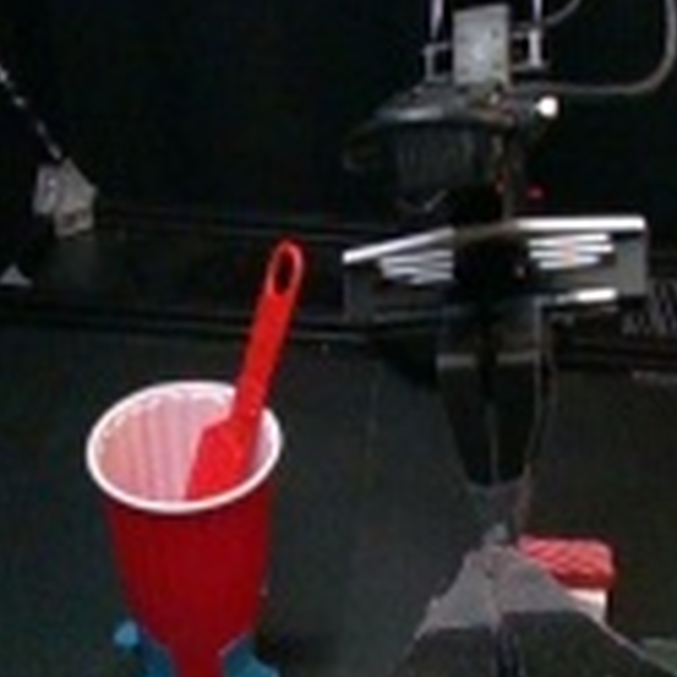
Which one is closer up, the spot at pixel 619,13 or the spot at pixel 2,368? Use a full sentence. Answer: Of the spot at pixel 619,13 and the spot at pixel 2,368, the shallower in depth is the spot at pixel 2,368.
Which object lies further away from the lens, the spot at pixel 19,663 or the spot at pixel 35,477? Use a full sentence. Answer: Checking the spot at pixel 19,663 against the spot at pixel 35,477, the farther from the camera turns out to be the spot at pixel 35,477.
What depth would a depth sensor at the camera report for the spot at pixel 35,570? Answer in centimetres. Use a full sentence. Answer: The photo places the spot at pixel 35,570 at a depth of 57.9 cm.
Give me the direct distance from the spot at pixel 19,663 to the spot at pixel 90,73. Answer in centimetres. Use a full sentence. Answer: The segment joining the spot at pixel 19,663 and the spot at pixel 90,73 has a length of 58.9 cm.
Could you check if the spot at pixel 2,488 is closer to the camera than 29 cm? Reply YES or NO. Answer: NO
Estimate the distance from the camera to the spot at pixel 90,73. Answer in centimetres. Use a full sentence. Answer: Along the camera's viewing axis, the spot at pixel 90,73 is 98.8 cm out.
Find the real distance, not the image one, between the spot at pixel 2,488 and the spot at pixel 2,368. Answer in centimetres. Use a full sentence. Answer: Going straight from the spot at pixel 2,488 to the spot at pixel 2,368 covers 13.5 cm.
